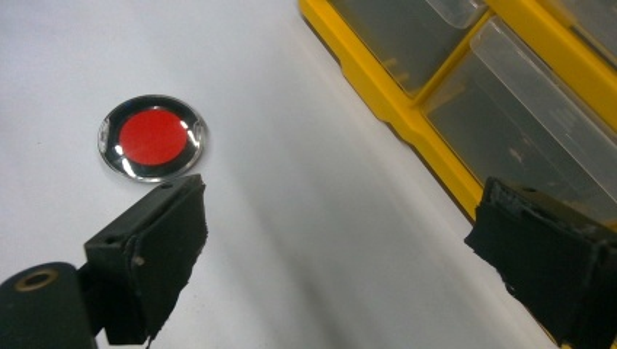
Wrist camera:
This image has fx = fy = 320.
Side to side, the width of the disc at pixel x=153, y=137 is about 6.2 centimeters.
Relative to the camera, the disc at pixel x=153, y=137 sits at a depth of 19.8 centimeters.
